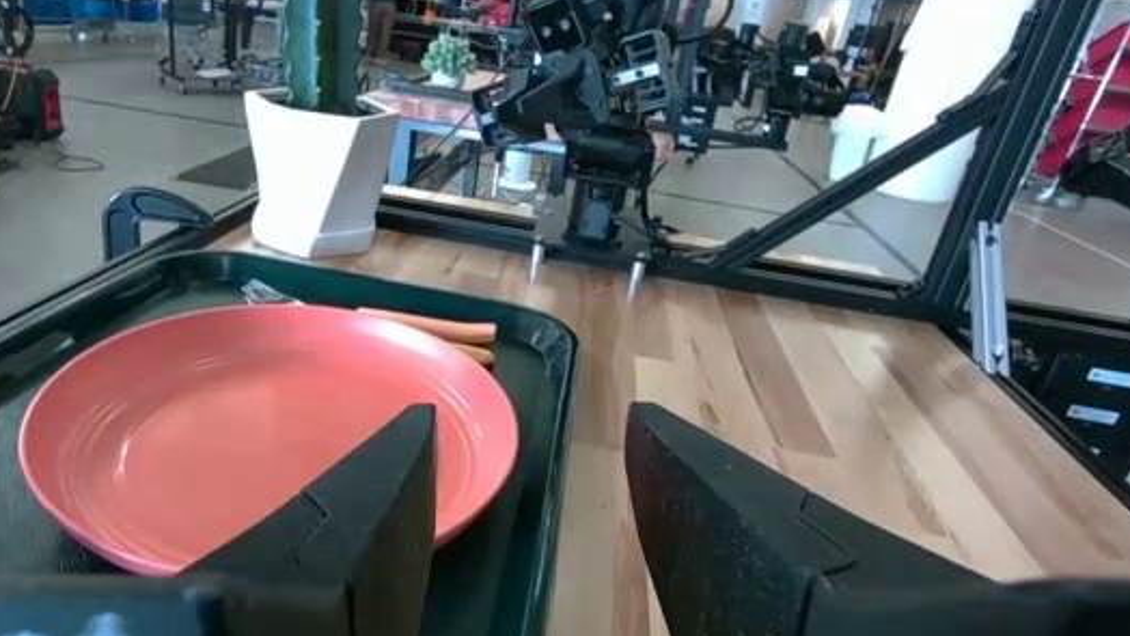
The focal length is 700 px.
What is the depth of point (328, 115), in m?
0.614
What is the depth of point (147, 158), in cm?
381.4
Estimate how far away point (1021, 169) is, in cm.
64.3
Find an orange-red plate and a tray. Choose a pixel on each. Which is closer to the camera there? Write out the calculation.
Orange-red plate: pixel (201, 415), depth ≈ 40.9 cm
Tray: pixel (494, 568), depth ≈ 33.4 cm
Comparison: 33.4 < 40.9
Closer: tray
